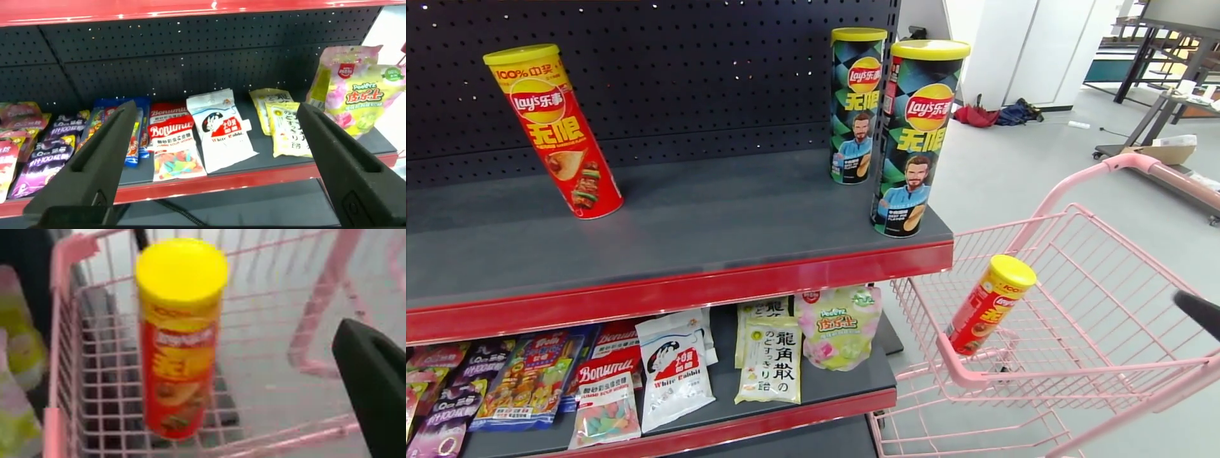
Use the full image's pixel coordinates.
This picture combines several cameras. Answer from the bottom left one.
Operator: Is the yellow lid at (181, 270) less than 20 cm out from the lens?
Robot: No
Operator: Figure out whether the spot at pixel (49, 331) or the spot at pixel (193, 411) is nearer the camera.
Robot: spot at pixel (193, 411)
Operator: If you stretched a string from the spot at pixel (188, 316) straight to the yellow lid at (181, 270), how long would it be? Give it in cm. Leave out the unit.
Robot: 3.4
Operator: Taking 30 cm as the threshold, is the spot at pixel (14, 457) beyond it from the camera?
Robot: Yes
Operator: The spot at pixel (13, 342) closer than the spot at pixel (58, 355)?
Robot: No
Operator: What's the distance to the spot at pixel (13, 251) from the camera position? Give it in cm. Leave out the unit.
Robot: 63.1
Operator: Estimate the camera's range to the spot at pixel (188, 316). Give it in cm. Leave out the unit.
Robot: 36.8
